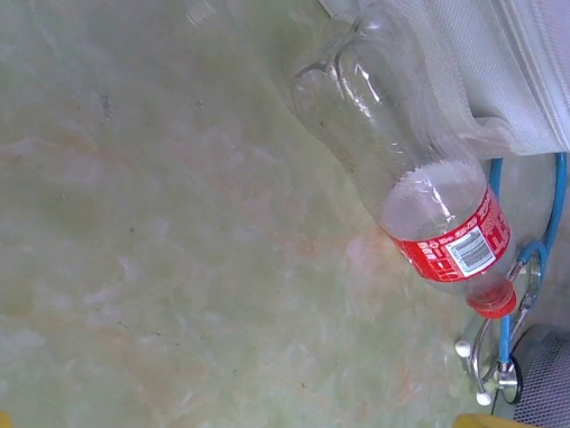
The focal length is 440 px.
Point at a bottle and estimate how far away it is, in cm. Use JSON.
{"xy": [364, 96], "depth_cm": 20.3}
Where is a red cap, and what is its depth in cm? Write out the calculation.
Position in the image: (496, 303)
Edge pixels: (477, 311), (514, 292)
Apparent size = √((514 - 477)² + (311 - 292)²) = 42 px
True size ≈ 2.8 cm
Depth = focal length · true size / apparent size = 440 · 2.8 / 42 = 29.3 cm
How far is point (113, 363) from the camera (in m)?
0.183
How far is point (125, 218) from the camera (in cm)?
18.2
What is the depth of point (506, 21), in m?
0.204
